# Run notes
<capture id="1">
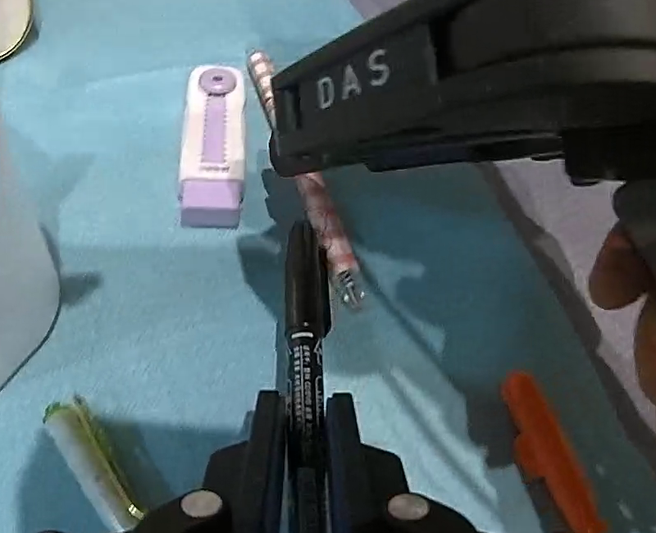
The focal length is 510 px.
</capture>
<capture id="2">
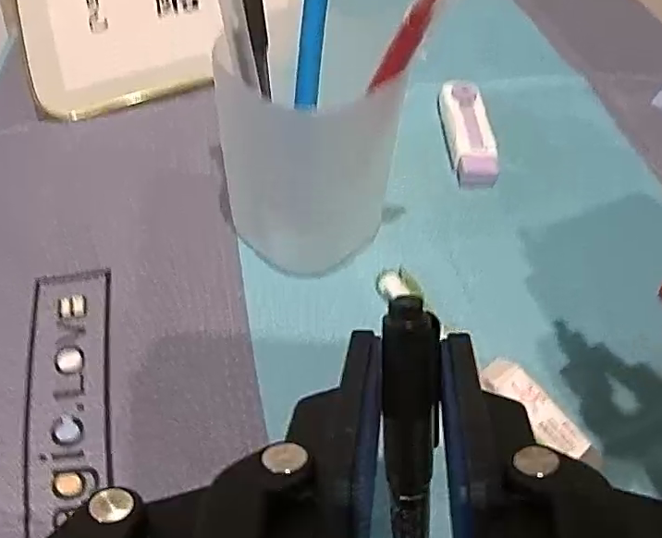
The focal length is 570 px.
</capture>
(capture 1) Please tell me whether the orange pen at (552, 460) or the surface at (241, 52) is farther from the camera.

surface at (241, 52)

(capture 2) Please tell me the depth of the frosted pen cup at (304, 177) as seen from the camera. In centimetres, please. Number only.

20.5

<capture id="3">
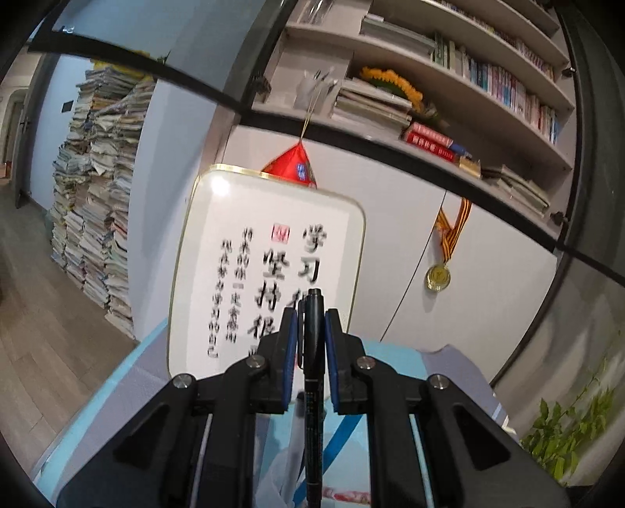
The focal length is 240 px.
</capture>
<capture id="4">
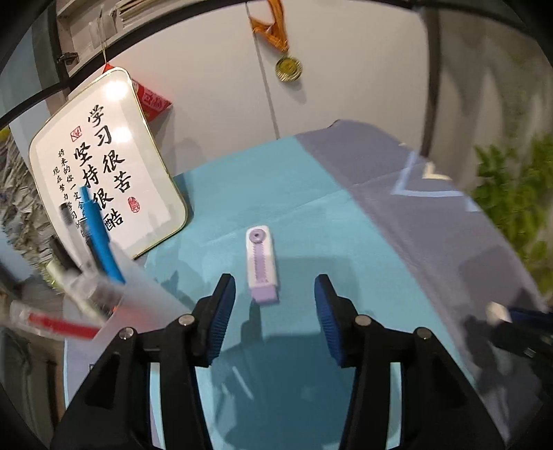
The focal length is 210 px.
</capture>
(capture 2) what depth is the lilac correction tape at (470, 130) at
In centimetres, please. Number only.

29.9

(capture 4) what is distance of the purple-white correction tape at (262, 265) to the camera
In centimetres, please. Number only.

17.2

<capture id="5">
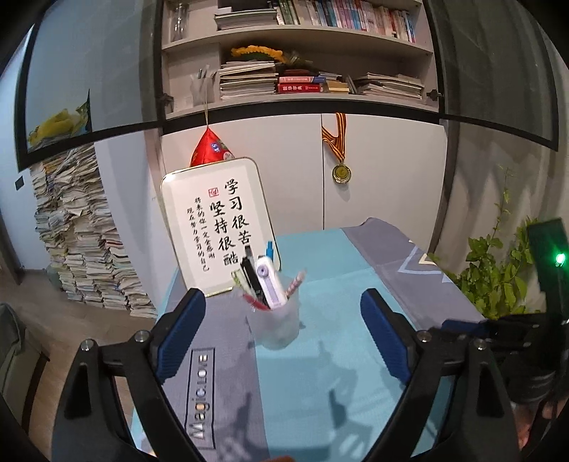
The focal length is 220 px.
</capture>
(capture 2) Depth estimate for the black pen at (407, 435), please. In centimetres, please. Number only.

10.9

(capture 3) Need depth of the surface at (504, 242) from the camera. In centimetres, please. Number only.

48.3

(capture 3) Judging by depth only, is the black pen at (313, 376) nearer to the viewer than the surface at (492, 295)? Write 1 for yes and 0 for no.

1

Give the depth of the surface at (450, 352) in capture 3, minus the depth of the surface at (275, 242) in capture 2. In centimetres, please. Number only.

18.8

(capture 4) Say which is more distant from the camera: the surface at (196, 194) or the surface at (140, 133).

surface at (196, 194)

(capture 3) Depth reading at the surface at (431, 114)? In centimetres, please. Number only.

53.4

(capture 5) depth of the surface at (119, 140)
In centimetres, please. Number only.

49.1

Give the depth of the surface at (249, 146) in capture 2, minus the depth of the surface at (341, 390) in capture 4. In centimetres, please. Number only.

9.9

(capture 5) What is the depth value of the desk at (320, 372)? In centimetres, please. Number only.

24.2

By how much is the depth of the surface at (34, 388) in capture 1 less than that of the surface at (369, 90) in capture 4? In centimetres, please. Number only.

33.6

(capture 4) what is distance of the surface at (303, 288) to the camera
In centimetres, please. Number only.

16.7

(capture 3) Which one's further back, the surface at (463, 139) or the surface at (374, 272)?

surface at (463, 139)

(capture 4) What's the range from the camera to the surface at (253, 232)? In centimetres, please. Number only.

19.6

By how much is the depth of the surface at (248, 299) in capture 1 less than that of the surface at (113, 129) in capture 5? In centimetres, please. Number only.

17.5

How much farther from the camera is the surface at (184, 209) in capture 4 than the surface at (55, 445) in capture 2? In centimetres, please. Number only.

3.7

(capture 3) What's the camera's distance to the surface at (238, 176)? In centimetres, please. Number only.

22.7

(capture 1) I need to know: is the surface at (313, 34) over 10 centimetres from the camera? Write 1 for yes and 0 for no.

1

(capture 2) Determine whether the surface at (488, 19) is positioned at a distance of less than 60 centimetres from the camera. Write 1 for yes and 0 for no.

1

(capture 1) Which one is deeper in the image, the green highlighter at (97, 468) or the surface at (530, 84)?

green highlighter at (97, 468)

